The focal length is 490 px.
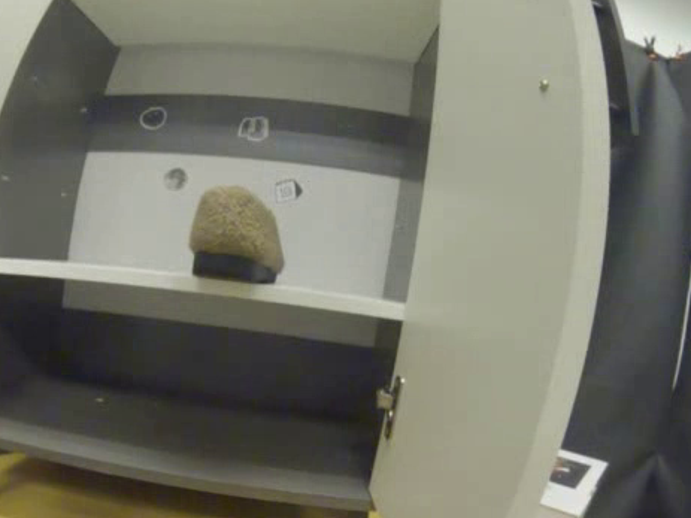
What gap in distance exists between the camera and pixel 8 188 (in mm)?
467

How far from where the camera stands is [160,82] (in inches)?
27.15

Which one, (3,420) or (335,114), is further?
(335,114)

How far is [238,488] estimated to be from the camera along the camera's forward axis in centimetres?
37.3

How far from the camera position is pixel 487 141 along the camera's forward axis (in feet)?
0.934

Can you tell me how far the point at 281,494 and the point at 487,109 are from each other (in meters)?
0.392

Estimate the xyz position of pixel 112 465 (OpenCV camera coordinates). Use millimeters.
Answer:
(-217, 206, 364)

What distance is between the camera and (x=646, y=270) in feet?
3.132

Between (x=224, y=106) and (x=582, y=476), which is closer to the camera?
(x=582, y=476)

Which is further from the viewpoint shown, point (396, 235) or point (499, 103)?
point (396, 235)

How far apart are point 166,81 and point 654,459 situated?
4.446 feet

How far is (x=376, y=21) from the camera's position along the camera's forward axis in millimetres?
596

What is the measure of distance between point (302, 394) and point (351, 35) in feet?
2.020

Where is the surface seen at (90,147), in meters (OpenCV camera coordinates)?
(-0.391, -0.228, 0.672)

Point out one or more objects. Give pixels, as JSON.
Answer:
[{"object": "shoe cabinet", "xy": [255, 5]}]

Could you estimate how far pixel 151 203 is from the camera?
2.215ft

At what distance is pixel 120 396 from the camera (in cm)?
57.2

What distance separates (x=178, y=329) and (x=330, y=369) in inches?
9.25
